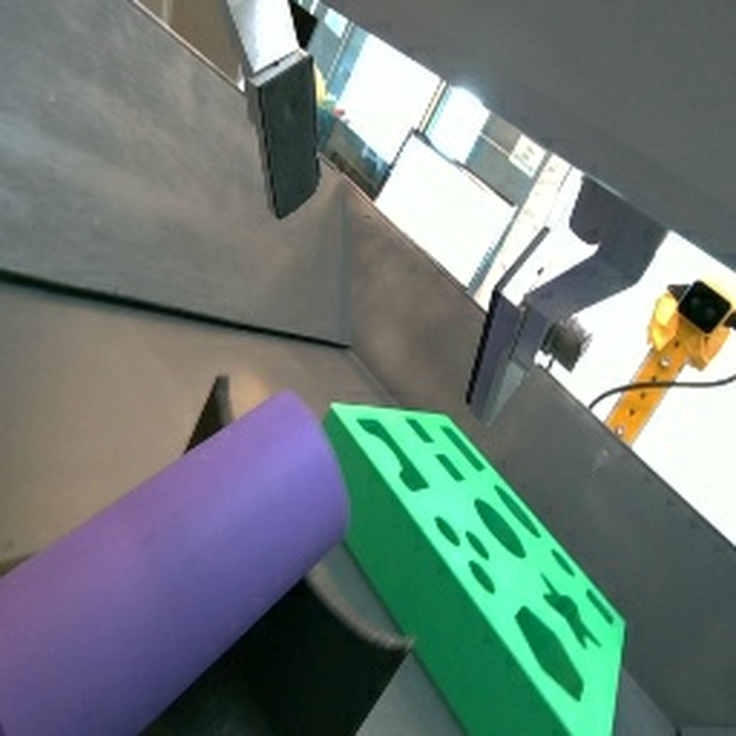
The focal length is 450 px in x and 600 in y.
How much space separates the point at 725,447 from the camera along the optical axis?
1763 mm

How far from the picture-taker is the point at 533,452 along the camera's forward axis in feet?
1.79

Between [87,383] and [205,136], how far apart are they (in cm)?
25.3

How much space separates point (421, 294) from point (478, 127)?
2202 mm

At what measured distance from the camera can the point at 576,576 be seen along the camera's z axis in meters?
0.42

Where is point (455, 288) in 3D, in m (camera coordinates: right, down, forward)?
(0.131, -0.081, 0.614)

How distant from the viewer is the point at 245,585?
135mm

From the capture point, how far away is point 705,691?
44.8 cm

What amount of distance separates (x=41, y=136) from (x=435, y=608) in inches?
13.96

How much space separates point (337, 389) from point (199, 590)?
0.39m

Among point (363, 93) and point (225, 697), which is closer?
point (225, 697)

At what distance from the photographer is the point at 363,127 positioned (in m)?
3.17

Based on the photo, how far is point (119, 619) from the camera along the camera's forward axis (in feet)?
0.38

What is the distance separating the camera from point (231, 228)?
461 millimetres

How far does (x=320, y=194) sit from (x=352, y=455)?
389 mm

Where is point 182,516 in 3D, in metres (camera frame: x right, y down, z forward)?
(-0.052, 0.033, 0.131)

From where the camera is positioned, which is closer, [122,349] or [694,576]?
[122,349]

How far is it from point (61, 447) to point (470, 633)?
9.38 inches

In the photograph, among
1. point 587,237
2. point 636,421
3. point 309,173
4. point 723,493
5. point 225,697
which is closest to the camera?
point 587,237

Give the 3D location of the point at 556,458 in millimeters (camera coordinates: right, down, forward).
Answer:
(236, 82, 535)

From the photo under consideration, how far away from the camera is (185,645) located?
12.4 cm

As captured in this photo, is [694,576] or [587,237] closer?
[587,237]

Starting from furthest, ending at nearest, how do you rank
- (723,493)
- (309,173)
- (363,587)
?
(723,493) → (363,587) → (309,173)
